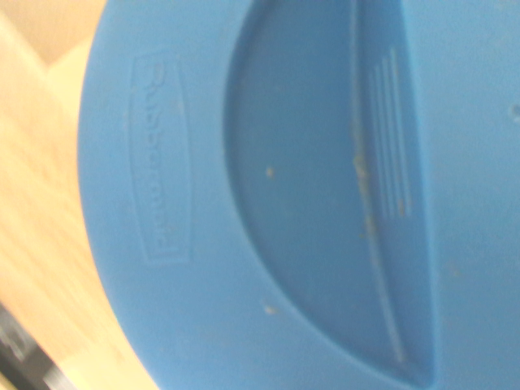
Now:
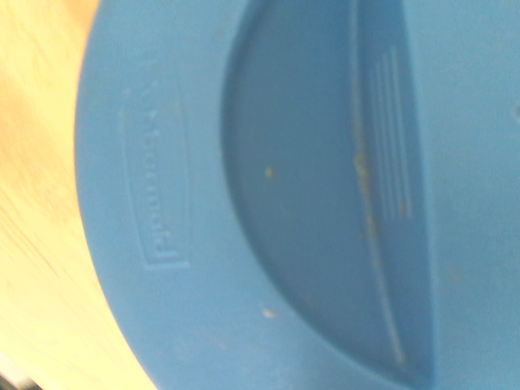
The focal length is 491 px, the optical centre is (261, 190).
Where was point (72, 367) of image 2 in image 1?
out of view
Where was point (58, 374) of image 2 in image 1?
out of view
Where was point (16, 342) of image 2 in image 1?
out of view
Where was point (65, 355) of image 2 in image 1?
out of view
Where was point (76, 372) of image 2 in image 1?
out of view
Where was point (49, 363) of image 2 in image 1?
out of view
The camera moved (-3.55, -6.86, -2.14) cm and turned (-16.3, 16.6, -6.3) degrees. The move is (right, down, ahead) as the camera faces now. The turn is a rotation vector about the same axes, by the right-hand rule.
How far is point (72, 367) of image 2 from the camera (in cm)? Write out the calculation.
Match in image 1: out of view, so can't triangulate
Estimated depth ≈ 46.3 cm
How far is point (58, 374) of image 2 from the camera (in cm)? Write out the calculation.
Match in image 1: out of view, so can't triangulate
Estimated depth ≈ 46.1 cm
